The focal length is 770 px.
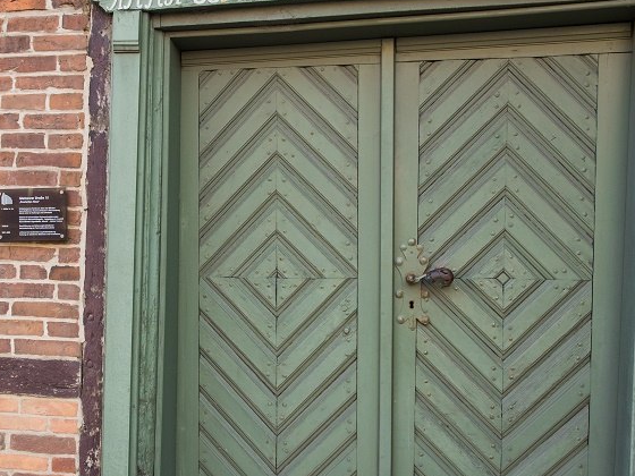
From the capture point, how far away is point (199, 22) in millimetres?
3425

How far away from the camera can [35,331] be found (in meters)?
3.41

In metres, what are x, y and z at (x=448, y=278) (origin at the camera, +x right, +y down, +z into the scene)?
(0.58, 0.18, 3.47)

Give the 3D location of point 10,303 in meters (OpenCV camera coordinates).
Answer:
(-1.41, 0.30, 3.43)

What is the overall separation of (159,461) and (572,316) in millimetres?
1958

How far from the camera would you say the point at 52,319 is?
340 cm

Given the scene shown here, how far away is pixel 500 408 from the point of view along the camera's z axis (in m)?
3.49

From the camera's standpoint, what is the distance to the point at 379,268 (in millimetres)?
3519

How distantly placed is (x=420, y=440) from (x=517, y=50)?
1.81m

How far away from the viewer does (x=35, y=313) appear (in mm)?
3416

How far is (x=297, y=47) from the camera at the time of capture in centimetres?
361

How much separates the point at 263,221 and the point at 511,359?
1294mm

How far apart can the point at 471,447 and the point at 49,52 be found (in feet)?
8.61

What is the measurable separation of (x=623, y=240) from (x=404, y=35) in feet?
4.30

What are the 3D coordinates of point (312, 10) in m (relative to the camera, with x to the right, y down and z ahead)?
(-0.03, -0.98, 3.36)

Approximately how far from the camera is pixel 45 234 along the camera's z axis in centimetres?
338

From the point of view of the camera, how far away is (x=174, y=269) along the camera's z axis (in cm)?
357

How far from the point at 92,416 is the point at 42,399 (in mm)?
252
